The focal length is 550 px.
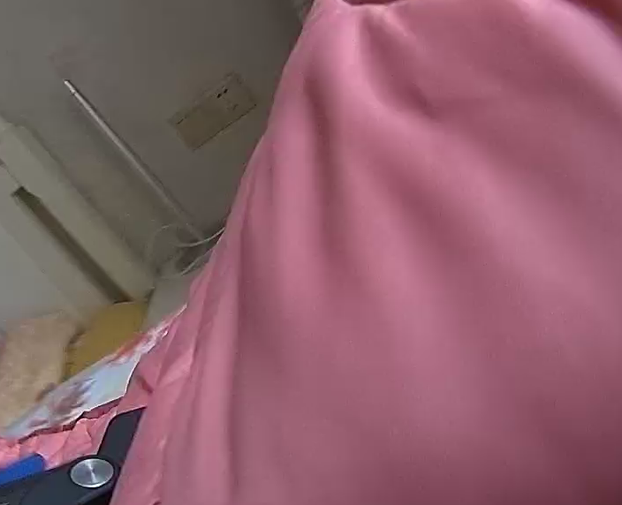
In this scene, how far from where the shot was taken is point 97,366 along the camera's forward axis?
523 mm

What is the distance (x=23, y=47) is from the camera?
1034 millimetres

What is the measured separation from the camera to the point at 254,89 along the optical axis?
1152 millimetres

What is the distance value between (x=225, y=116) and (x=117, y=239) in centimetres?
37.8

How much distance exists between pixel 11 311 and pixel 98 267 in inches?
11.37

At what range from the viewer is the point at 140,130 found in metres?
1.154

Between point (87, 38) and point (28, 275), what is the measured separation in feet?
1.974

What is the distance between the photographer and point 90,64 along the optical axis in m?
1.077

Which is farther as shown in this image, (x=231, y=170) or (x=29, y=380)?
(x=231, y=170)

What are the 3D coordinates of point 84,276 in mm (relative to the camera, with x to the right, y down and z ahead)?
(-549, 62, 1244)

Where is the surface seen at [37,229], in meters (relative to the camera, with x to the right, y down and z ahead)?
(-0.650, -0.051, 1.184)

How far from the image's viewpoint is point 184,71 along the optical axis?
1.116 meters

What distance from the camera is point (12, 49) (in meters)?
1.032

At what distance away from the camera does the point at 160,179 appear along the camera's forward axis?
1201mm

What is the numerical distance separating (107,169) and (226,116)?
302mm
